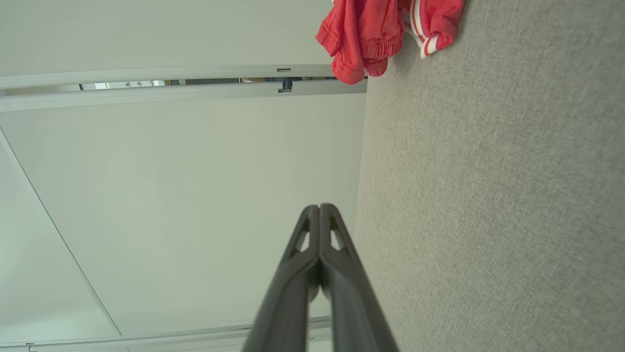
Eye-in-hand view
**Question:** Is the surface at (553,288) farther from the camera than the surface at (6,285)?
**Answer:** No

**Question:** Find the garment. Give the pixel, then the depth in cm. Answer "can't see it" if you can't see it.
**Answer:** (387,17), 22 cm

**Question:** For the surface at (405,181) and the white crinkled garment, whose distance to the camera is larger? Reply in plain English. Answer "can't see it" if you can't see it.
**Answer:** can't see it

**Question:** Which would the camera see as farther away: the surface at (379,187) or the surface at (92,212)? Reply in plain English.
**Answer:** Between the surface at (379,187) and the surface at (92,212), the one lying at greater depth is the surface at (92,212).

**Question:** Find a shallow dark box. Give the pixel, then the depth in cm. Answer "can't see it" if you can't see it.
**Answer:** can't see it

